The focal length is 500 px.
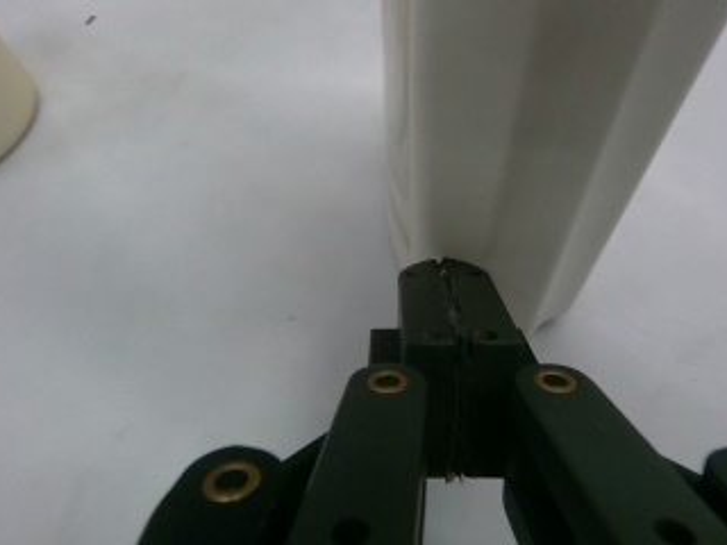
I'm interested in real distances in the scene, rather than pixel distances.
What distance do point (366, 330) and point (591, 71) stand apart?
8.4cm

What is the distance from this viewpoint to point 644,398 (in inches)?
4.64

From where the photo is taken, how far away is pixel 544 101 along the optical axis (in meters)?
0.08

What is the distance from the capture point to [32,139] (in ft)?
0.61

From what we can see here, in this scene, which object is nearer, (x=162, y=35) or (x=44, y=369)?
(x=44, y=369)

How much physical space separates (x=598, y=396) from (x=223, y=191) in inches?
5.22

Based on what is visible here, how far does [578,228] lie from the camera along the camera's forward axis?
0.284 ft

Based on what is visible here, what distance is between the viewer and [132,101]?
191 millimetres

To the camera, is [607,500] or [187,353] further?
[187,353]

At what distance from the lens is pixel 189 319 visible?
14.2cm

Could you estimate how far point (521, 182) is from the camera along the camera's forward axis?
0.09 m

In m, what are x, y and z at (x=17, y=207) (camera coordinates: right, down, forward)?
(-0.113, -0.021, 0.169)

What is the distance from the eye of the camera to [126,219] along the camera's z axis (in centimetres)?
16.2

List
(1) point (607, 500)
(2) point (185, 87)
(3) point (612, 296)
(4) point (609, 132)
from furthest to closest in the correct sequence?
(2) point (185, 87) > (3) point (612, 296) > (4) point (609, 132) > (1) point (607, 500)

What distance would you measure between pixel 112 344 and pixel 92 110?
0.330 ft

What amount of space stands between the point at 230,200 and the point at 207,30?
0.09 m

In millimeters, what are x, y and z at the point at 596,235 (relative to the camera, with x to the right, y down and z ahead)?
(43, -7, 89)
